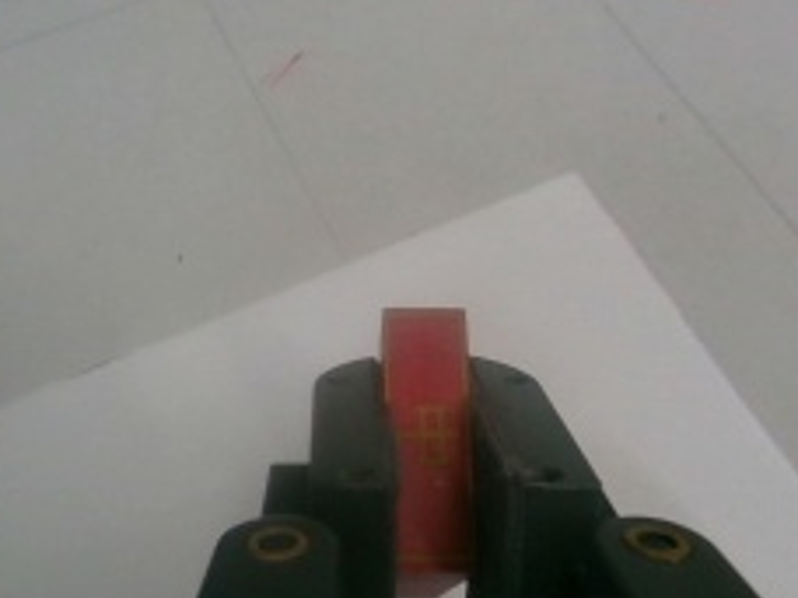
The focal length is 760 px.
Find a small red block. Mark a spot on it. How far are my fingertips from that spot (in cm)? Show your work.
Where the fingertips would meet: at (412, 424), depth ~ 11.2 cm
Small red block: at (425, 421), depth ~ 9.4 cm
Ahead = object depth - fingertip depth = 9.4 - 11.2 = -1.8 cm
Right of the fingertips ~ 0.0 cm
Down from the fingertips ~ -0.1 cm
Straight-line distance = sqrt(ahead**2 + right**2 + down**2) = sqrt((-1.8)**2 + 0.0**2 + (-0.1)**2) = 1.8 cm
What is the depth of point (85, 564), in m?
0.139
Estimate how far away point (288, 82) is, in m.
0.187
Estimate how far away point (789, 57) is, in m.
0.184
